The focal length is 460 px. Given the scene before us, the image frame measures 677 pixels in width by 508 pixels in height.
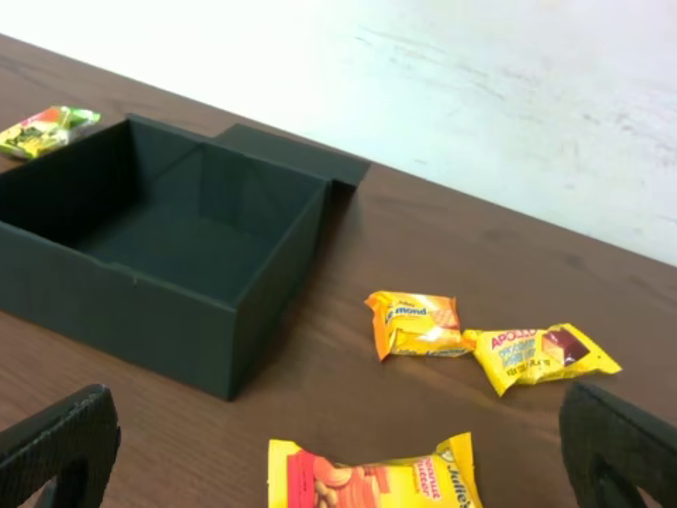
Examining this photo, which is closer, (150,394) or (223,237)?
(150,394)

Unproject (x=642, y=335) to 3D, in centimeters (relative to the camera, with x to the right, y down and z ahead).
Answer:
(28.8, 7.7, 43.4)

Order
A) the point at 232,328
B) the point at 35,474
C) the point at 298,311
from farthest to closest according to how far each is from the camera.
the point at 298,311, the point at 232,328, the point at 35,474

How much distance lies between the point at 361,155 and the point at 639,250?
0.39m

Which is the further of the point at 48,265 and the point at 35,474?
the point at 48,265

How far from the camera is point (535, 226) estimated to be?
22.77 inches

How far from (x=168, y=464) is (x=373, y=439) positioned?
0.396 feet

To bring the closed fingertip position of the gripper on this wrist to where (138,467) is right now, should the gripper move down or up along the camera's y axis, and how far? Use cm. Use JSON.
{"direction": "down", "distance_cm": 8.0}

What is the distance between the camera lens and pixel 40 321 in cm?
29.6

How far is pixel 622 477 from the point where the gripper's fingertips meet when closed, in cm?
5.4

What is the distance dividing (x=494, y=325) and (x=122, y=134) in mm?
369

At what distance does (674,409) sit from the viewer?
1.185ft

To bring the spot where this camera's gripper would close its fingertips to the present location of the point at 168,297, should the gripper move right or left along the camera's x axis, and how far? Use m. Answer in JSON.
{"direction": "left", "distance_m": 0.091}

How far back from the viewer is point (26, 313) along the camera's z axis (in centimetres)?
29.7

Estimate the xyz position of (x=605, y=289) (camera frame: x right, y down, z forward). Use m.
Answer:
(0.284, 0.038, 0.488)

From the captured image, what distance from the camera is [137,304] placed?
0.26 metres

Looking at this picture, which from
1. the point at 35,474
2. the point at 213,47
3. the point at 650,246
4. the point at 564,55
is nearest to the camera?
the point at 35,474

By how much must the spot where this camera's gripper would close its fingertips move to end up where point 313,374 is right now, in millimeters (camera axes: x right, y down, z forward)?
(-16, 49, 223)

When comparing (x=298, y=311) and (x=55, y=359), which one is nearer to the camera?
(x=55, y=359)

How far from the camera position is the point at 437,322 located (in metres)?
0.35

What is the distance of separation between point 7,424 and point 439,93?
22.05 inches

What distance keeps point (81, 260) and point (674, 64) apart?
59.9 cm

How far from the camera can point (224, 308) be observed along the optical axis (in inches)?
9.47

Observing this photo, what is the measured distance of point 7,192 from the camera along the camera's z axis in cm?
30.7

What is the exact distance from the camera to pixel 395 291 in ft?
1.35

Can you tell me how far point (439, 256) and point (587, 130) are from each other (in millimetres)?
260

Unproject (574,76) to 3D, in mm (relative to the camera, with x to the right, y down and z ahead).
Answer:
(276, -207, 534)
